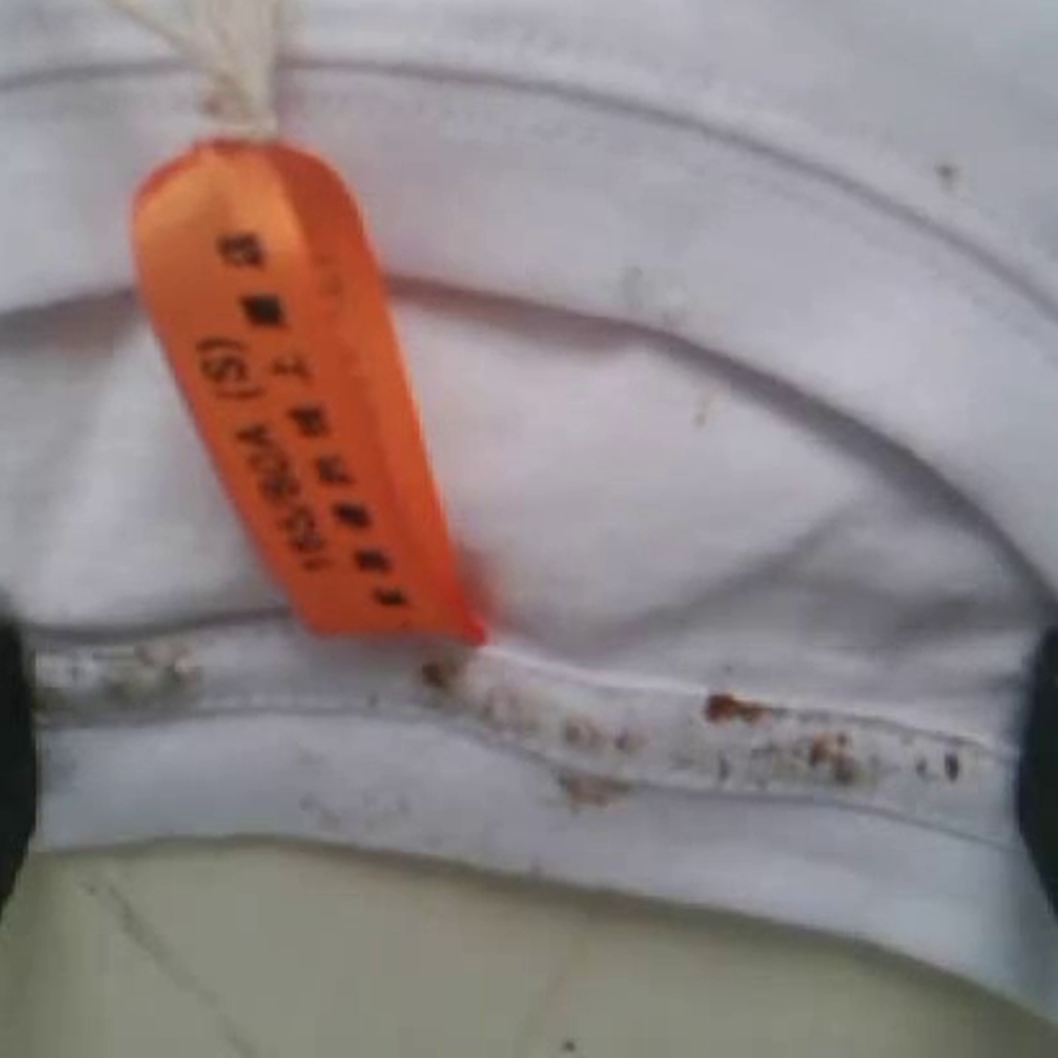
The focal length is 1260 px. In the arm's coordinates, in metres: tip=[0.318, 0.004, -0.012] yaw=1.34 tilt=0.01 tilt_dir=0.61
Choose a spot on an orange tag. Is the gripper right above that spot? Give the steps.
Orange tag: at (258, 274)
Going straight down, the gripper lands at: (537, 704)
Offset right in the image ≈ -0.021 m
Offset up in the image ≈ 0.046 m
Image right, in the arm's axes = (cos(yaw), sin(yaw)) = (cos(1.34), sin(1.34)) = (0.229, 0.973)
Image up, in the arm's axes = (-sin(yaw), cos(yaw)) = (-0.973, 0.229)
Move = offset right × image right + offset up × image up = -0.021 × (0.229, 0.973) + 0.046 × (-0.973, 0.229) = (-0.050, -0.010) m
Target = tip + move = (0.318, 0.004) + (-0.050, -0.010) = (0.268, -0.006) m
Length of the move = √((-0.050)² + (-0.010)²) = 0.051 m
Lined up (within 0.02 m)? 0.051 ≥ 0.02, so no
